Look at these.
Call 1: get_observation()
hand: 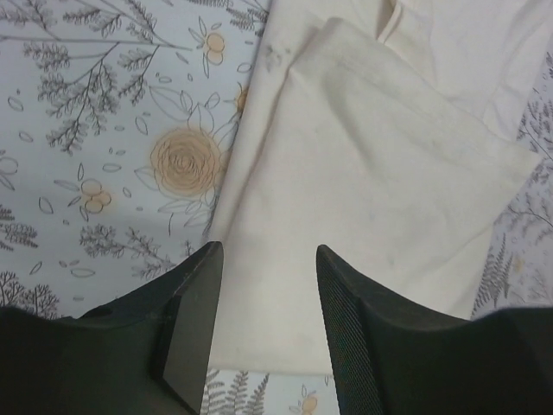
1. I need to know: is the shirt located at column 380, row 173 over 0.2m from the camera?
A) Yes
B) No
A) Yes
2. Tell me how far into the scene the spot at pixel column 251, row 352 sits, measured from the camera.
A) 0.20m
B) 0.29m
A) 0.20m
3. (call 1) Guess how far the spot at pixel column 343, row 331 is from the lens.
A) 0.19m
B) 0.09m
B) 0.09m
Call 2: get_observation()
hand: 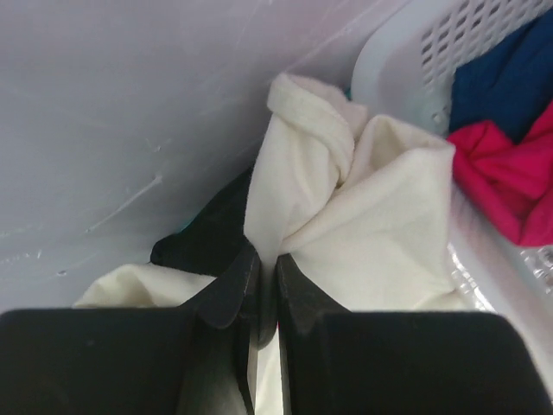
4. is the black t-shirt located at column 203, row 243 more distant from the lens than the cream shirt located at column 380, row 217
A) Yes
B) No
A) Yes
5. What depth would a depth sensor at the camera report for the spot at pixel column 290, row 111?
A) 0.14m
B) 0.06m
A) 0.14m
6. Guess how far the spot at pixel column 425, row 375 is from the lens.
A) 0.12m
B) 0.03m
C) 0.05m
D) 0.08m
B) 0.03m
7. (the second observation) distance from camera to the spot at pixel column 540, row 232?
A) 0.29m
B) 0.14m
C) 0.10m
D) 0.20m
D) 0.20m
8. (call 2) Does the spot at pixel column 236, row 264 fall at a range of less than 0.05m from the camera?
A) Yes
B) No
B) No
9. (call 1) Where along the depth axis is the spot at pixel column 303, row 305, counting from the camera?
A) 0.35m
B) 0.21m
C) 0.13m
B) 0.21m
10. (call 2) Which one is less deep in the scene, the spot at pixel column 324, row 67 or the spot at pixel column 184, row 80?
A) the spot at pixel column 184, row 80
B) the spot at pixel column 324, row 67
A) the spot at pixel column 184, row 80
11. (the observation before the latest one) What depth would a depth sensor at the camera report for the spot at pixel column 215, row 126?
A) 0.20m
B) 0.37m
A) 0.20m
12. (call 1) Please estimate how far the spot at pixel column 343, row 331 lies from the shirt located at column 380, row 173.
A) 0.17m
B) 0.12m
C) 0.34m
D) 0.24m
A) 0.17m
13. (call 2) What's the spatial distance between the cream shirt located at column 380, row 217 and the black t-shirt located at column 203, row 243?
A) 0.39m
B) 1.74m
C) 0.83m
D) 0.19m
D) 0.19m
